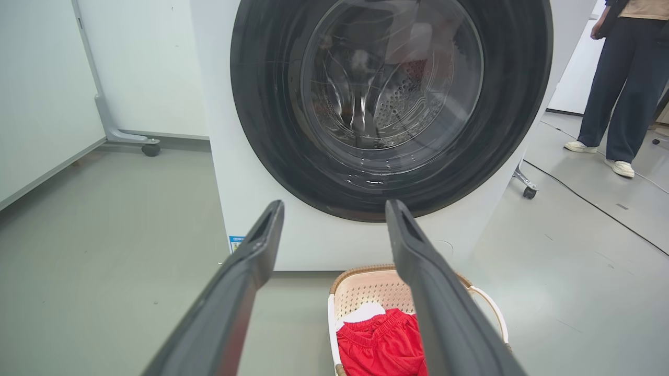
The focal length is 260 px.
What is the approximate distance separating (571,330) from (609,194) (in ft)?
4.025

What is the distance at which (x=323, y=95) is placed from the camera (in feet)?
1.371

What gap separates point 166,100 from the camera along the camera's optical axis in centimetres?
104.8

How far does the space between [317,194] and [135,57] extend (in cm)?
103.6

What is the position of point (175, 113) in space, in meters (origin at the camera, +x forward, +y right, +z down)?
(1.083, -0.695, -0.375)

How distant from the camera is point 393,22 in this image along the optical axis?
14.59 inches

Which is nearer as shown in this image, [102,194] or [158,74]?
[102,194]

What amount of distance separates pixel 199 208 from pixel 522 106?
34.84 inches

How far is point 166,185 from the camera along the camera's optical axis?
0.908 m

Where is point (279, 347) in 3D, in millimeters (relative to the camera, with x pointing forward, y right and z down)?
(510, -113, 301)

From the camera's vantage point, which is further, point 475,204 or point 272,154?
point 475,204

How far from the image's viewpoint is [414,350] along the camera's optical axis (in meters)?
0.466

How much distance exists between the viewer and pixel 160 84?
101.1 cm

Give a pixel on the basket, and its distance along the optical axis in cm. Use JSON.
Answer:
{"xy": [376, 292], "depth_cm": 54.6}

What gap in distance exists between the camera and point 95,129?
39.56 inches

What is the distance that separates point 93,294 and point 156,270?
0.128 meters

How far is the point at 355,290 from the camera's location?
52.5 cm

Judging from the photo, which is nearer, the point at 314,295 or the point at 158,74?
the point at 314,295
